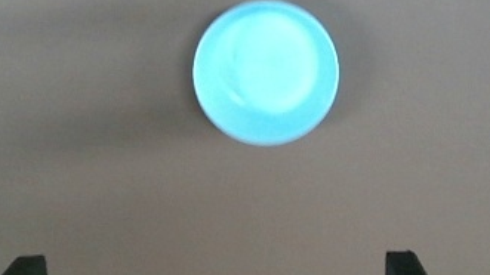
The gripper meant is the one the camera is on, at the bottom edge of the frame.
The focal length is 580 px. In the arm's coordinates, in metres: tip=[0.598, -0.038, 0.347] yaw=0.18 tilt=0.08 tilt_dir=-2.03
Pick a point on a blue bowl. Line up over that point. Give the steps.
Blue bowl: pixel (267, 71)
Going straight down, the gripper lands at: (257, 53)
Offset right in the picture ≈ 0.008 m
Offset up in the picture ≈ -0.017 m
Picture right, in the arm's axes = (cos(yaw), sin(yaw)) = (cos(0.18), sin(0.18)) = (0.984, 0.179)
Picture up, in the arm's axes = (-sin(yaw), cos(yaw)) = (-0.179, 0.984)
Move = offset right × picture right + offset up × picture up = 0.008 × (0.984, 0.179) + (-0.017) × (-0.179, 0.984) = (0.011, -0.015) m
Goal = tip + move = (0.598, -0.038) + (0.011, -0.015) = (0.609, -0.053) m
Distance to move = √(0.011² + (-0.015)²) = 0.019 m
Lined up before the move (within 0.02 m)? 0.019 < 0.02, so yes
